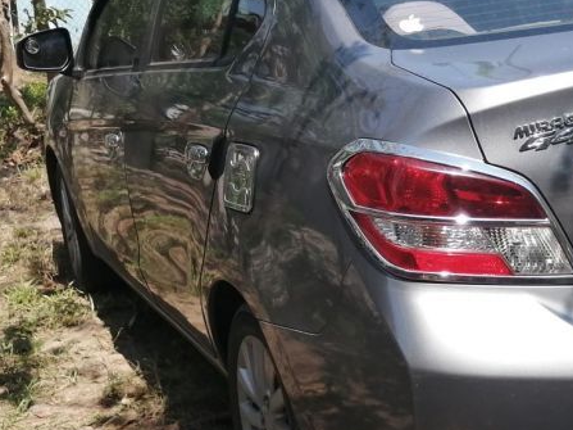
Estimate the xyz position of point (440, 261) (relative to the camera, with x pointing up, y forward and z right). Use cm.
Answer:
(-9, 265, 31)

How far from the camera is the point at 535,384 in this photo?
101 inches

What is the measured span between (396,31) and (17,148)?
6776 mm

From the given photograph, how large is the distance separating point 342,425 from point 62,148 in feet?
10.1

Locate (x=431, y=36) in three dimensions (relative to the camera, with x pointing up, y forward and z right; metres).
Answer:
(0.42, 3.09, 0.34)

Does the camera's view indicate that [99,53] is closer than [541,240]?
No

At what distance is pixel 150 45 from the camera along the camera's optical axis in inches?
174

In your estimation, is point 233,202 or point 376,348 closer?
point 376,348

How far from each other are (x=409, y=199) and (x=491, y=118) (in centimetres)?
23

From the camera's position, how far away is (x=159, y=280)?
14.1ft

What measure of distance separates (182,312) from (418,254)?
5.12 ft

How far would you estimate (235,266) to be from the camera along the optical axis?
132 inches

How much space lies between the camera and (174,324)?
14.3 ft

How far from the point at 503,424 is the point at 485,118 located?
61cm

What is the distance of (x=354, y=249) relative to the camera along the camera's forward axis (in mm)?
2765

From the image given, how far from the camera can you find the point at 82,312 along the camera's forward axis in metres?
5.82

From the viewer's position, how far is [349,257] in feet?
9.12

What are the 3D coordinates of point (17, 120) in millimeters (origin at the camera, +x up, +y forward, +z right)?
(711, 10133, -2015)

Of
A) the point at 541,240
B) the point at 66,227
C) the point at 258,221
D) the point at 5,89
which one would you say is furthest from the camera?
the point at 5,89

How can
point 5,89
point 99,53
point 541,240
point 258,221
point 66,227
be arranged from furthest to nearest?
point 5,89 → point 66,227 → point 99,53 → point 258,221 → point 541,240

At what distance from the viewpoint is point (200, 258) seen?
3660 millimetres

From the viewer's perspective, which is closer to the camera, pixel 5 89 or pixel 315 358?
pixel 315 358

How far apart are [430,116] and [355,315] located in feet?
1.45
